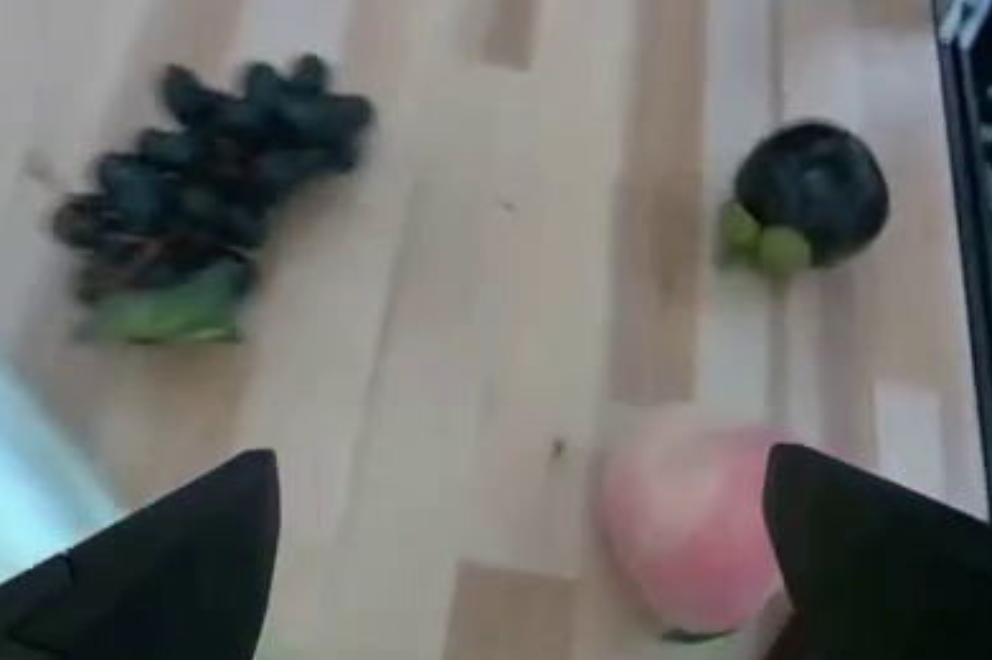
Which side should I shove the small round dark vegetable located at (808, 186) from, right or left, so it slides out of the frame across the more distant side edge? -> right
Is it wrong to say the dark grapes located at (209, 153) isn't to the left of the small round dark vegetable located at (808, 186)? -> yes
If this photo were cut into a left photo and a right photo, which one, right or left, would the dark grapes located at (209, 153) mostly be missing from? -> right
